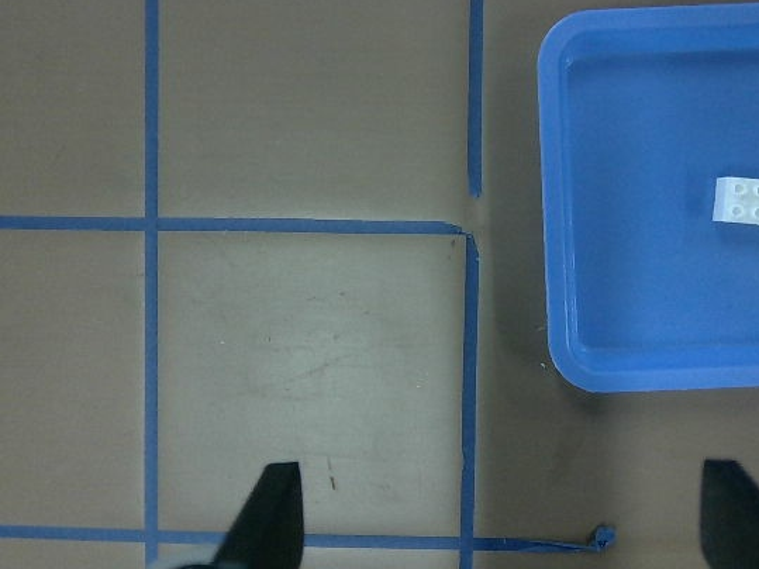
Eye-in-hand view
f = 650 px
1. Are my fingertips within 30 cm of the tray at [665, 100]? Reply YES or NO.
NO
